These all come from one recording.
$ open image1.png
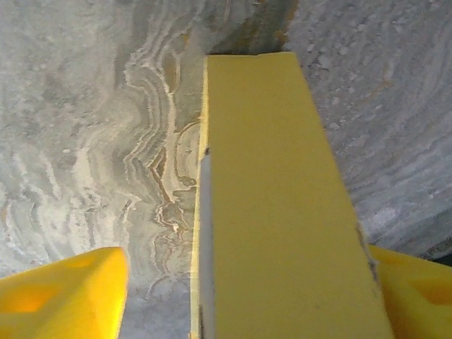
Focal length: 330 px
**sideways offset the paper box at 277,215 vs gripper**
right 0.9 cm

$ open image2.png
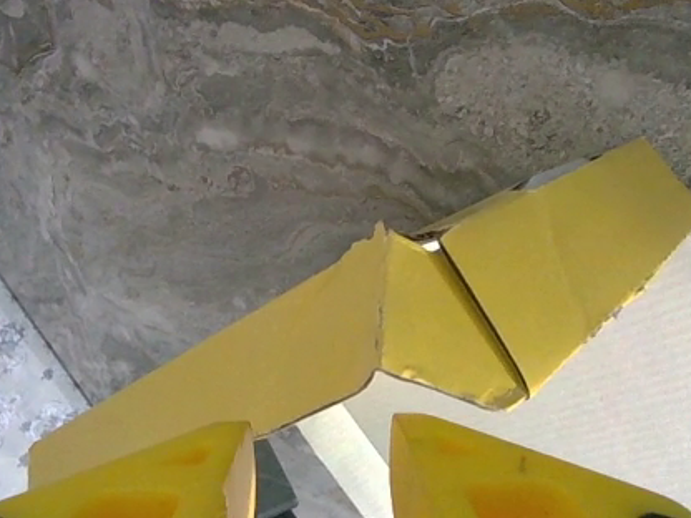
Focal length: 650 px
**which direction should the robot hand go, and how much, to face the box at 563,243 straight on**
right 5.5 cm; up 0.1 cm

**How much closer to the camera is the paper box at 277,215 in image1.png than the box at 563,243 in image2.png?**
8.0 cm

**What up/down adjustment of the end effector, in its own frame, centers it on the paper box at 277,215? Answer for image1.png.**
up 2.9 cm

